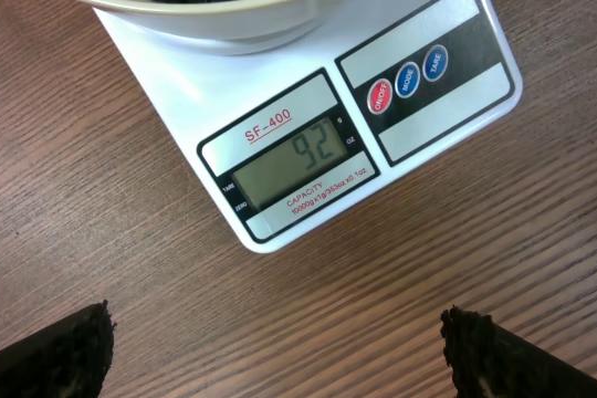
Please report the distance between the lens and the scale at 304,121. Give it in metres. The scale at 304,121 sits about 0.161 metres away.
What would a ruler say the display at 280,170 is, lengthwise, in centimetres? Estimated 5.0 centimetres.
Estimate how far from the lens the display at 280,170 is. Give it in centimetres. The display at 280,170 sits about 16.5 centimetres away.
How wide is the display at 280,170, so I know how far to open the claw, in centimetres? 2.1 centimetres or so.
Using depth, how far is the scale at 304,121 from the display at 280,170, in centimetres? Close to 2.5 centimetres.
